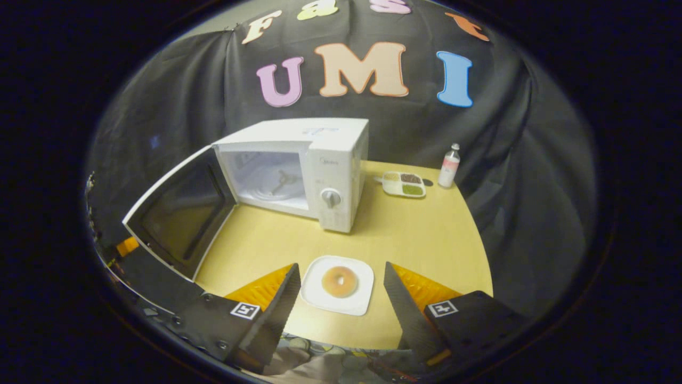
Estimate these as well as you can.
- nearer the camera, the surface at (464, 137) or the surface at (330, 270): The surface at (330, 270).
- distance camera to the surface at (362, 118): 63 centimeters.
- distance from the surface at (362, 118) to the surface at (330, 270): 63 centimeters.
